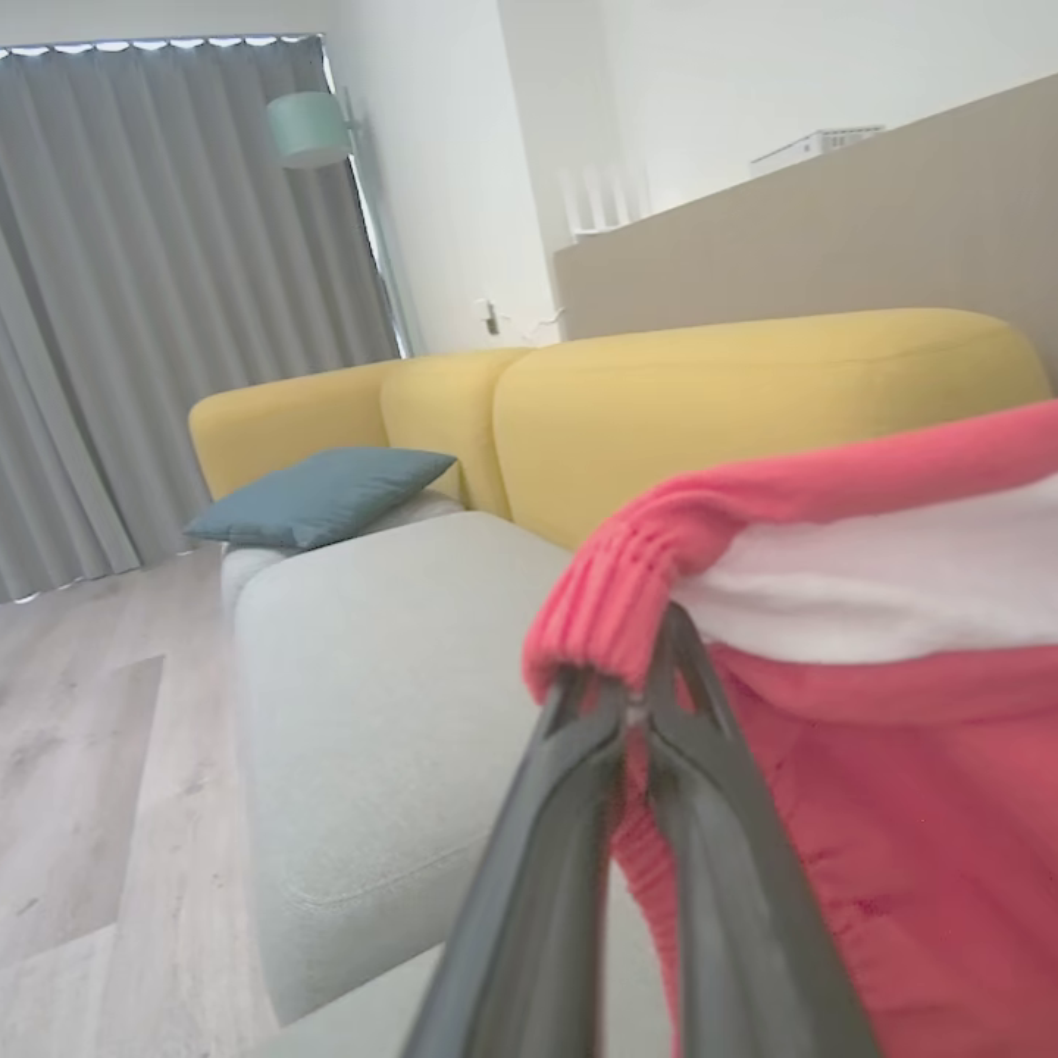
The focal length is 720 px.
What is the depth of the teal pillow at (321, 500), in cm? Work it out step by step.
Real size ≈ 52.4 cm
Opposite edges: (224, 541), (436, 452)
Size in the image = √((436 − 224)² + (541 − 452)²) = 230 px
Distance from the camera = focal length × real size / size in the image = 720 × 52.4 / 230 = 164.0 cm
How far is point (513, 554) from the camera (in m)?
1.260
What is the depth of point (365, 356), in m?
3.464
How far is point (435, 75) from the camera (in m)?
2.106
